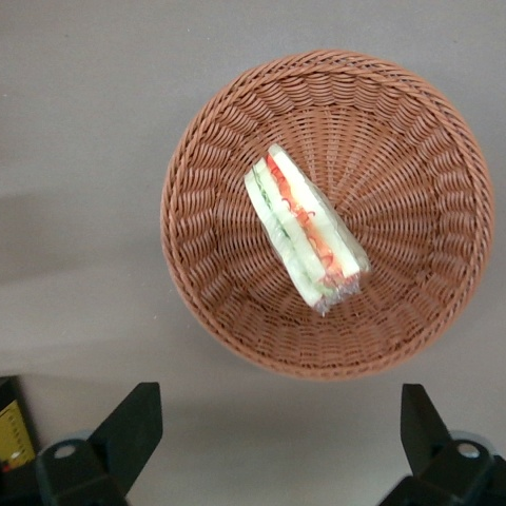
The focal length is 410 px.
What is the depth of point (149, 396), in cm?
13.7
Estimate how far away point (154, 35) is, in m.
0.368
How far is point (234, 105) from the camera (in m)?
0.339
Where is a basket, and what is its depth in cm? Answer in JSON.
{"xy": [373, 134], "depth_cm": 37.9}
